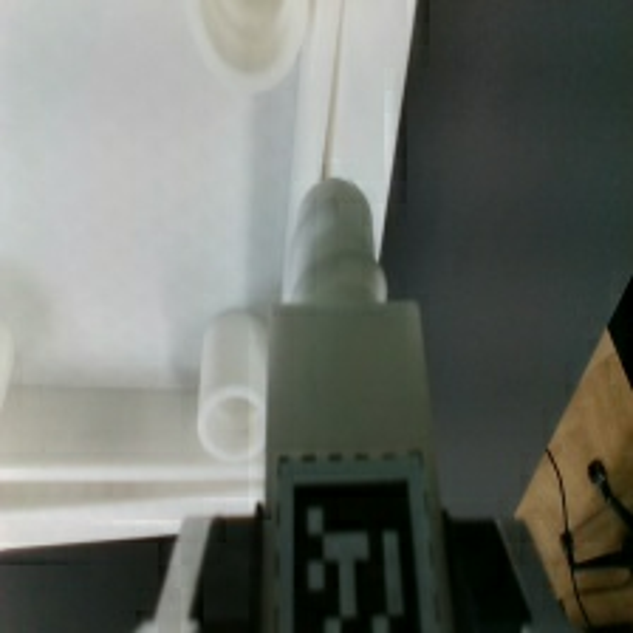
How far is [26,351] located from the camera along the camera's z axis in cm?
20.2

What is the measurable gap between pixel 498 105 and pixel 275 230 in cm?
9.4

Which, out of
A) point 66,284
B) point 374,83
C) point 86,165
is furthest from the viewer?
point 66,284

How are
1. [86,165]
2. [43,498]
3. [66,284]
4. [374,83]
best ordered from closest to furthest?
[374,83]
[86,165]
[66,284]
[43,498]

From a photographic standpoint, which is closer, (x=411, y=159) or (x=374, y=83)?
(x=374, y=83)

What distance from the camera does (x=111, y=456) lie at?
203 mm

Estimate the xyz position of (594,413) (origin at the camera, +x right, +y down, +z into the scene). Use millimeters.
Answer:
(1069, 225, 1749)

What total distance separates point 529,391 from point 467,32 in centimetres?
15.0

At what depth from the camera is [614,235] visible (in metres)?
0.22

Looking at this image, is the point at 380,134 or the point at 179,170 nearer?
the point at 380,134

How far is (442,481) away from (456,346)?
7.9cm

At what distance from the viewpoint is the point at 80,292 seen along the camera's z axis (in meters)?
0.19

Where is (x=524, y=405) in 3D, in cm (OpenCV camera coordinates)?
(12.3, 3.2, 27.2)

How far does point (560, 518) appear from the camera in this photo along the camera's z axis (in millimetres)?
2095

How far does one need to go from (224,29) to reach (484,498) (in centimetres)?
26.6

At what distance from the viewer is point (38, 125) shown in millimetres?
160

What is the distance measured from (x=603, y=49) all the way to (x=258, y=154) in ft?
0.45

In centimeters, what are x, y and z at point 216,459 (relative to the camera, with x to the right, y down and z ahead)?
(-4.9, 3.9, 20.8)

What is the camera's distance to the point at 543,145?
0.19m

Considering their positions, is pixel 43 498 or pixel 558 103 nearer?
pixel 558 103

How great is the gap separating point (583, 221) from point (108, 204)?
8.28 inches

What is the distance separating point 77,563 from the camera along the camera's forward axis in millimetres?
288

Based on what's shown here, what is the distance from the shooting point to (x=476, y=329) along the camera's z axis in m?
0.24
